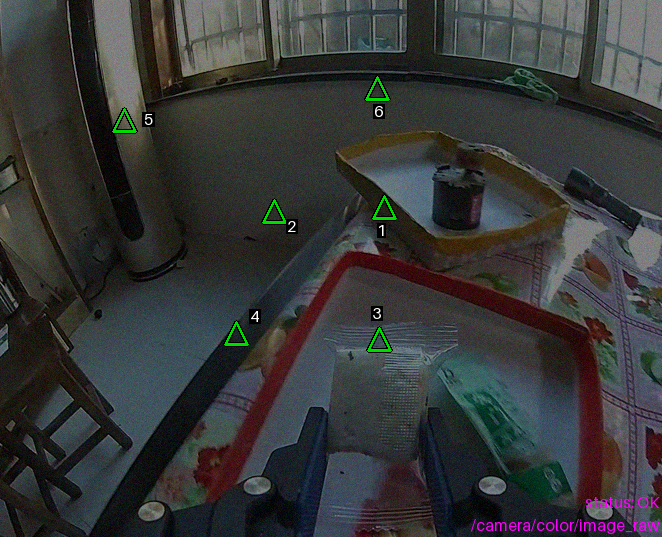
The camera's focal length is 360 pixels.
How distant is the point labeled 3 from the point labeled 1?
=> approximately 18 centimeters
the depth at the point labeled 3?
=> approximately 24 centimeters
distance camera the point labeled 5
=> approximately 136 centimeters
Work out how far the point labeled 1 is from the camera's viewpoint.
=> approximately 38 centimeters
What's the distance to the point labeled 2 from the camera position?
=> approximately 175 centimeters
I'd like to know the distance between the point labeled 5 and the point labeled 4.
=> approximately 155 centimeters
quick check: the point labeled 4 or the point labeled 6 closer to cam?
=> the point labeled 4
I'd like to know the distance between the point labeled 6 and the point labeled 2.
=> approximately 79 centimeters
